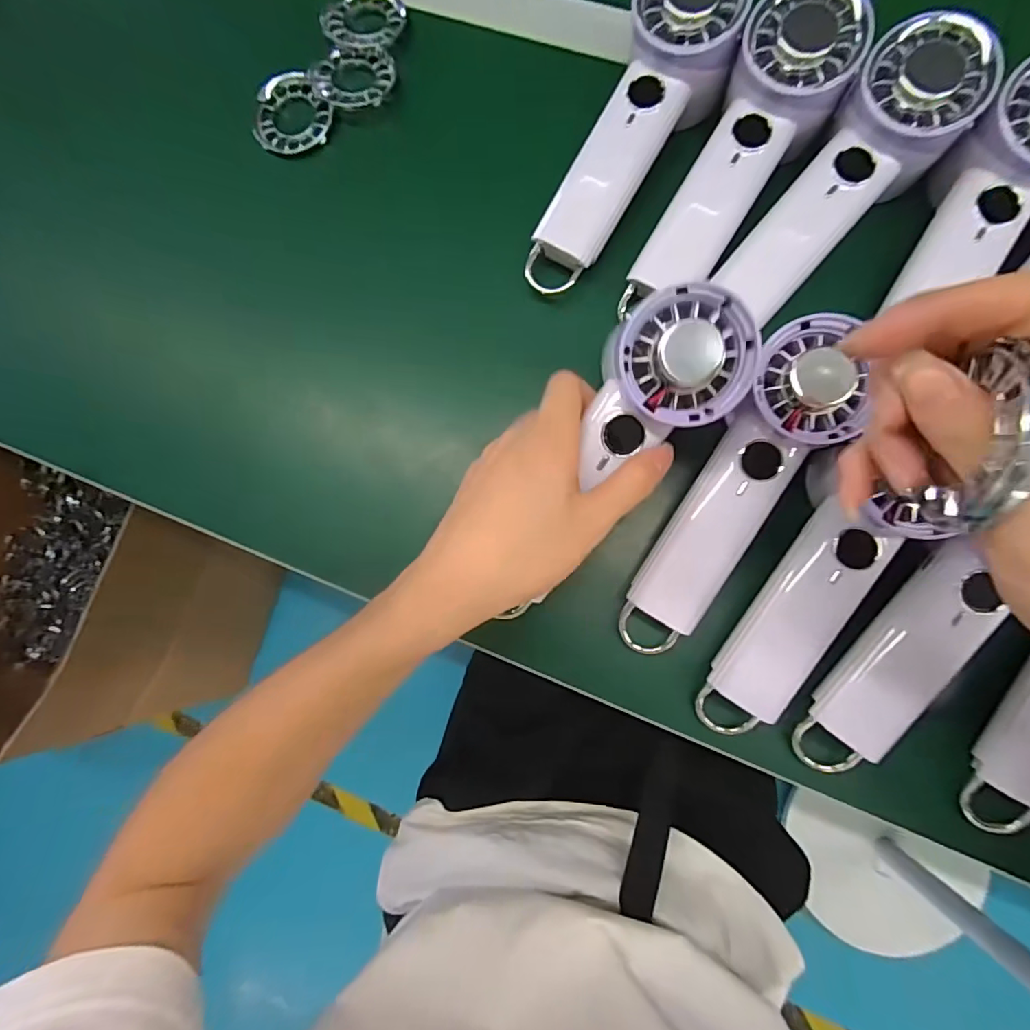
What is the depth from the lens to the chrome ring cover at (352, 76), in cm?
35.5
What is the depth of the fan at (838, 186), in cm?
28.9
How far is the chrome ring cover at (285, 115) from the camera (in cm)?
35.7
